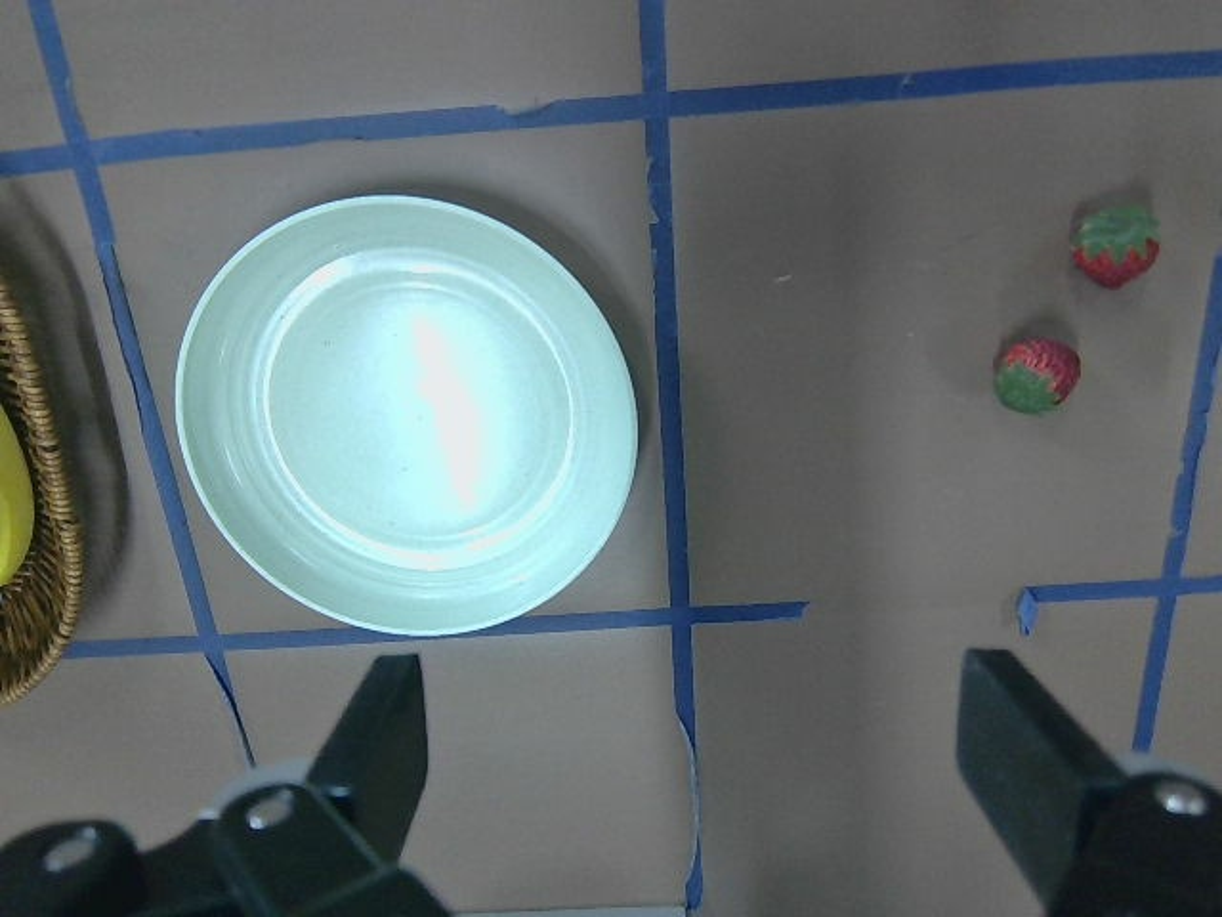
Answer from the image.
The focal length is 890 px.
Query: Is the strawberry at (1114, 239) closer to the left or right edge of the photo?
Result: right
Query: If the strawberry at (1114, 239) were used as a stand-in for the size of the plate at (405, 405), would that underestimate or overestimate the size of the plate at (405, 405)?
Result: underestimate
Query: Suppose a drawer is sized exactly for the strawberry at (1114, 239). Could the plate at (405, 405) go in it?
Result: no
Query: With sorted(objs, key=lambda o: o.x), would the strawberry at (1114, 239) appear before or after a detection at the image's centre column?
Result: after
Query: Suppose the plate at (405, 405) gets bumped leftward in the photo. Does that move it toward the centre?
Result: no
